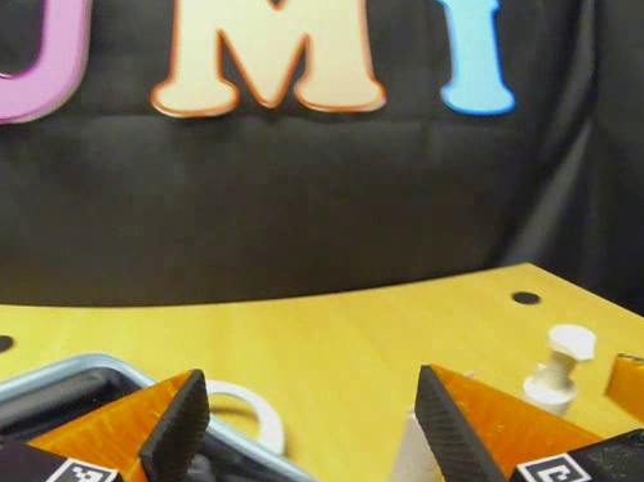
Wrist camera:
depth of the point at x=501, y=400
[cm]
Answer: 11.6 cm
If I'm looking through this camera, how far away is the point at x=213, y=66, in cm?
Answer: 51.0 cm
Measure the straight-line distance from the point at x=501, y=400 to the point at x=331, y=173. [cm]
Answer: 52.8 cm
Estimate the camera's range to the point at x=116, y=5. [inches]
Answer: 17.7 in
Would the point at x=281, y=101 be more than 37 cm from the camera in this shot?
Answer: yes
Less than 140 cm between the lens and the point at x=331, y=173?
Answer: yes
